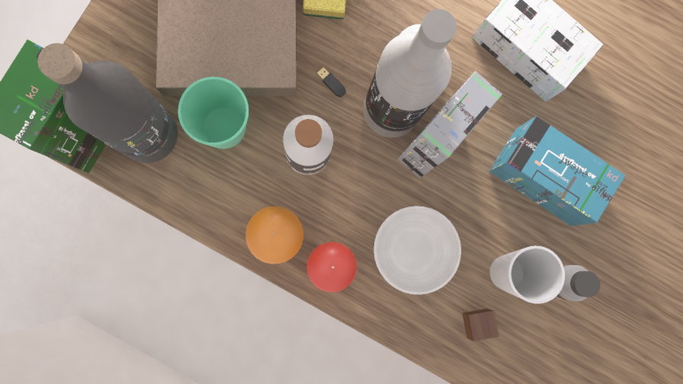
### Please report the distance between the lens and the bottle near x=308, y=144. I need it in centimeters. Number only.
68.5

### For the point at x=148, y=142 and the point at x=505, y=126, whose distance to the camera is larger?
point at x=505, y=126

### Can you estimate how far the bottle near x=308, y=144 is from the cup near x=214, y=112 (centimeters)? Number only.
19.0

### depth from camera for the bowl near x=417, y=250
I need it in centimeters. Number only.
81.0

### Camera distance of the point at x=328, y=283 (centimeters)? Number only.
75.1

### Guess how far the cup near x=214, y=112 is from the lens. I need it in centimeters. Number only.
81.4

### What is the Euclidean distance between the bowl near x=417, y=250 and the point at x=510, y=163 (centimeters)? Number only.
16.3

